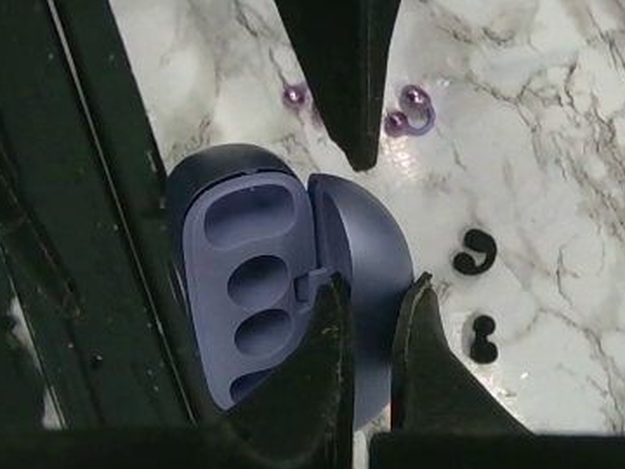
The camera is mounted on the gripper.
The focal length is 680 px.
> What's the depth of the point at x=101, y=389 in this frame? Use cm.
Roughly 38.8 centimetres
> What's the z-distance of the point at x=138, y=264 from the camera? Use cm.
Roughly 39.2 centimetres
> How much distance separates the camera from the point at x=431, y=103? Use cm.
Roughly 38.8 centimetres
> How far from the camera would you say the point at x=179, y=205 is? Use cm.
Roughly 13.8 centimetres
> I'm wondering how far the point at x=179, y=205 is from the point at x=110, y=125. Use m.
Roughly 0.278 metres
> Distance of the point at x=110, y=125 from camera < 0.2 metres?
Nope
